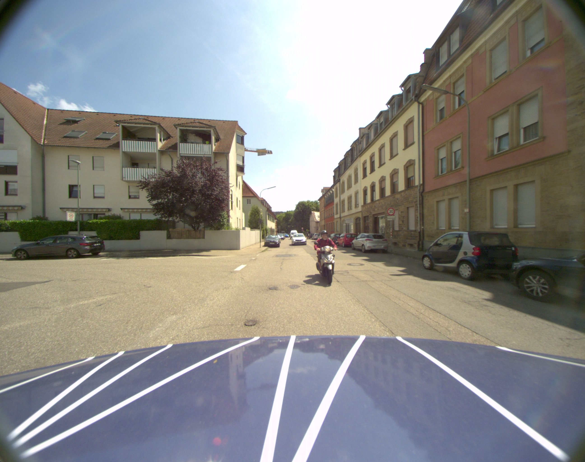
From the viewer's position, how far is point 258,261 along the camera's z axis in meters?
12.0

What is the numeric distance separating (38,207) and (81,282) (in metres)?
19.6

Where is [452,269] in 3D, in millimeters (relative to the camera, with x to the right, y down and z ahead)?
(5373, 1214, 6943)

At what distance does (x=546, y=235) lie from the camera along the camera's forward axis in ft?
25.0

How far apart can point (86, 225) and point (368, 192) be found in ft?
87.0

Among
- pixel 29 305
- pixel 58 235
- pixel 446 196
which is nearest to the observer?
pixel 29 305

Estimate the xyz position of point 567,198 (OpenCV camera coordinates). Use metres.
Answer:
(9.35, -1.19, 7.02)

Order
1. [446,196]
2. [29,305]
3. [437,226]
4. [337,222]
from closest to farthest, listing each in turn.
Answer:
[29,305]
[446,196]
[437,226]
[337,222]

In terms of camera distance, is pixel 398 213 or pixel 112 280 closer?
pixel 112 280

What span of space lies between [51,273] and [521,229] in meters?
19.8

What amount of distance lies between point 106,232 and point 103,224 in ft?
2.05

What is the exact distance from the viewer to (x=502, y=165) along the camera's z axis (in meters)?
9.21

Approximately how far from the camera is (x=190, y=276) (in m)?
7.87

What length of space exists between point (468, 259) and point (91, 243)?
1954 cm

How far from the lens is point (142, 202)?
19975 mm

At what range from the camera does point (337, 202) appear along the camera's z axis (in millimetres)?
39149

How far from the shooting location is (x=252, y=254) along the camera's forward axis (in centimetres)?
1628

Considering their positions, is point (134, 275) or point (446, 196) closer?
point (134, 275)

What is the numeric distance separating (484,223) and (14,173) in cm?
3471

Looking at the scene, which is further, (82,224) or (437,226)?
(82,224)

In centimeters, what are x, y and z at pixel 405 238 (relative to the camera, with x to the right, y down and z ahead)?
(911, 42, 1680)

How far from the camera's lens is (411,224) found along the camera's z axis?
16.2m

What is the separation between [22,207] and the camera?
1773 cm
